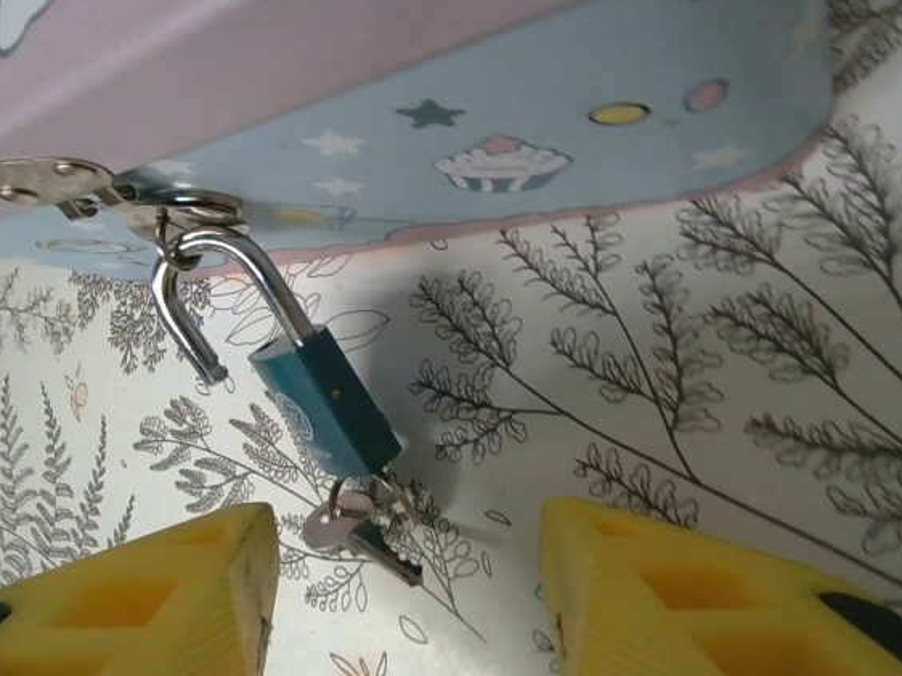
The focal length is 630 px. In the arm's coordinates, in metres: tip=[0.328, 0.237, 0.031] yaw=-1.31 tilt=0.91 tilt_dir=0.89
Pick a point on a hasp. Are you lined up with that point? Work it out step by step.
Hasp: at (48, 180)
Going straight down, the gripper lands at: (472, 518)
Error right in the image ≈ -0.022 m
Error up in the image ≈ 0.046 m
Image right, in the arm's axes = (cos(yaw), sin(yaw)) = (cos(-1.31), sin(-1.31)) = (0.258, -0.966)
Image up, in the arm's axes = (-sin(yaw), cos(yaw)) = (0.966, 0.258)
Move = error right × image right + error up × image up = -0.022 × (0.258, -0.966) + 0.046 × (0.966, 0.258) = (0.039, 0.033) m
New position = tip + move = (0.328, 0.237) + (0.039, 0.033) = (0.367, 0.270) m
Length of the move = √(0.039² + 0.033²) = 0.051 m
Lined up (within 0.02 m)? 0.051 ≥ 0.02, so no
